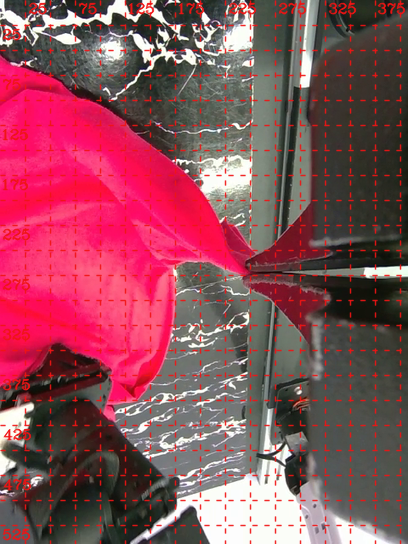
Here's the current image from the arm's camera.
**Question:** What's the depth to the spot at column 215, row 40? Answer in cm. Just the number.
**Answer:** 25.7

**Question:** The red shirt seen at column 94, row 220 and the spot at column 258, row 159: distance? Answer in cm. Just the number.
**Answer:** 16.7

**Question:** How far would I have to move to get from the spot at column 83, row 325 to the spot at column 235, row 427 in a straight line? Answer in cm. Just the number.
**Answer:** 37.7

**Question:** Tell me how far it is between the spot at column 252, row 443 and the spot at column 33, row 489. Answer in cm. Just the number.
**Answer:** 54.8

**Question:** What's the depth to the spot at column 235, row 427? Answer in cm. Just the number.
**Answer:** 60.8

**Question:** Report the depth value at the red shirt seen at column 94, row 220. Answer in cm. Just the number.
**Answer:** 30.2

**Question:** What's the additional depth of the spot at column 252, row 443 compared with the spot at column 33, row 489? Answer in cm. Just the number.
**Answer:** 46.4

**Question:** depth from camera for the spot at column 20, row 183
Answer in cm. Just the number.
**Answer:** 26.7

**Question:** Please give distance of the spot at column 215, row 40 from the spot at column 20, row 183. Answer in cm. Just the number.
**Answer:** 19.2

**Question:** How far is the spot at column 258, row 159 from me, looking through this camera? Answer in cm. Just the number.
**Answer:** 32.7

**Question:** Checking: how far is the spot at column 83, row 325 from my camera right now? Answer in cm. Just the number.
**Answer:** 37.5

